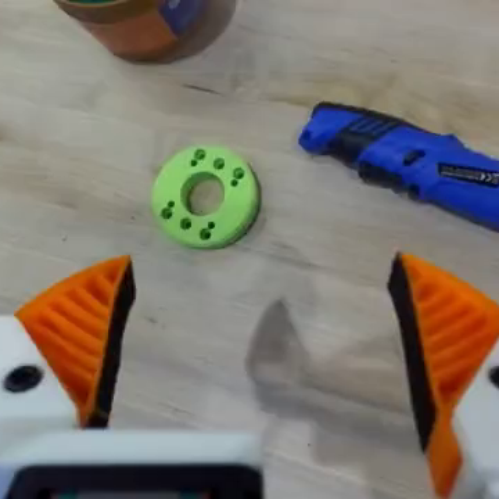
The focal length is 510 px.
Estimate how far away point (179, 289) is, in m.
0.433
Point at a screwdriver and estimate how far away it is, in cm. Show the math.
Location: (434, 167)
Edge pixels: (437, 206), (462, 142)
Size in the image = sqrt((462 - 437)**2 + (206 - 142)**2) = 69 px
True size ~ 5.0 cm
Depth = focal length * true size / size in the image = 510 * 5.0 / 69 = 37.0 cm
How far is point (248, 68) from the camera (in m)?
0.461
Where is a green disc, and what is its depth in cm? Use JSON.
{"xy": [207, 197], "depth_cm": 44.1}
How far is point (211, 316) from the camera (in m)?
0.424
